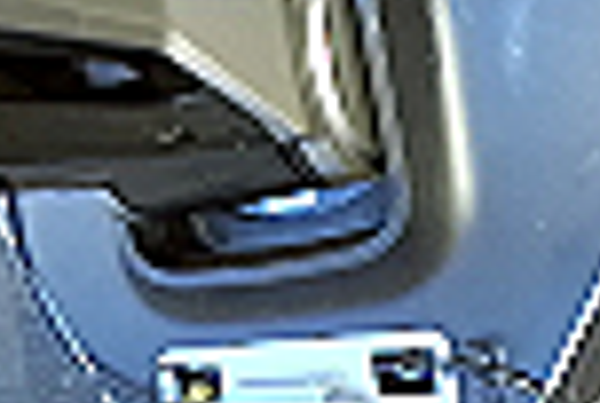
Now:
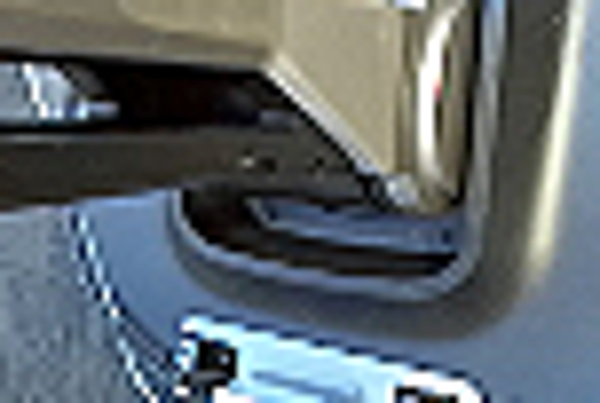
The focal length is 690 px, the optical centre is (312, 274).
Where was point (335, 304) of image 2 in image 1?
[294, 292]
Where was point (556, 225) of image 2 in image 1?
[470, 160]
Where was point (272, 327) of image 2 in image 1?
[244, 338]
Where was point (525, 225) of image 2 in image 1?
[442, 165]
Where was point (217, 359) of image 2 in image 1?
[198, 383]
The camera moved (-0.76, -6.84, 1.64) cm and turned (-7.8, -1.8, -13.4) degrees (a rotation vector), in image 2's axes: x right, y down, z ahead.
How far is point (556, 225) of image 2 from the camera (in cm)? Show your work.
In image 1: (470, 160)
Lens distortion: small
Corrected for the turn = (470, 160) rotated by (7.8, 1.8, 13.4) degrees = (532, 105)
Shift in y = 105 - 225 = -120 px
Pixels from centre = 105 - 274 = -169 px
Depth = (focal length × move down - pixels from centre × move ahead) / shift = (690 × (-6.84) - (-169) × 1.64) / (-120) = (-4719.6 - (-277.16)) / (-120) = -4442.44 / (-120) = 37.0 cm
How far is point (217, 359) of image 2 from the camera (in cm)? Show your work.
In image 1: (198, 383)
Lens distortion: small
Corrected for the turn = (198, 383) rotated by (7.8, 1.8, 13.4) degrees = (210, 262)
Shift in y = 262 - 359 = -97 px
Pixels from centre = 262 - 274 = -12 px
Depth = (focal length × move down - pixels from centre × move ahead) / shift = (690 × (-6.84) - (-12) × 1.64) / (-97) = (-4719.6 - (-19.68)) / (-97) = -4699.92 / (-97) = 48.5 cm
